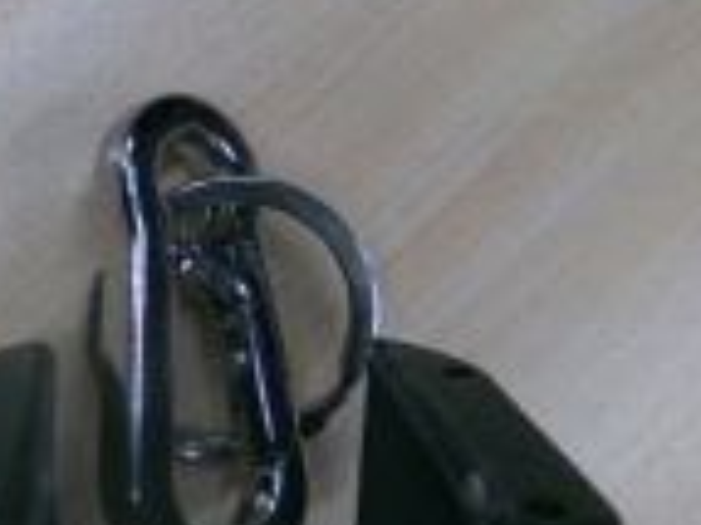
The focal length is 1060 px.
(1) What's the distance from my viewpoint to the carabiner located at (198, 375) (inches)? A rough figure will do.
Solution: Roughly 4in from the viewpoint.
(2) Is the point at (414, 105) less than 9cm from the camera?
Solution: No
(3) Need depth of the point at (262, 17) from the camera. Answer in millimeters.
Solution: The point at (262, 17) sits about 116mm away.
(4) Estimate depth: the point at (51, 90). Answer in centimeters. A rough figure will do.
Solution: Somewhere near 11cm.
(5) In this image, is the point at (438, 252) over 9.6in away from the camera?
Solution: No
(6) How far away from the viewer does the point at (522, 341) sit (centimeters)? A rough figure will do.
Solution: Close to 13cm.
